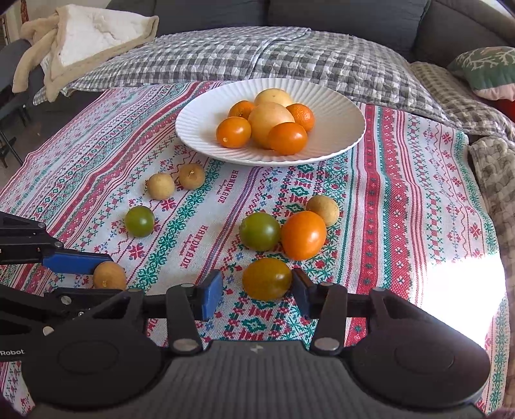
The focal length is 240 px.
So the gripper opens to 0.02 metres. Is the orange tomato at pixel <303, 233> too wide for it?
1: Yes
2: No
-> 1
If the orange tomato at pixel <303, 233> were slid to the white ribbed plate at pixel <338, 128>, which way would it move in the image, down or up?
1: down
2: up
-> 2
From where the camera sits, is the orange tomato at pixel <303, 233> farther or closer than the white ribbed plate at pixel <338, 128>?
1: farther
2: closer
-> 2
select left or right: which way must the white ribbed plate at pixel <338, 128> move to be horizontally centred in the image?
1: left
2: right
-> 1
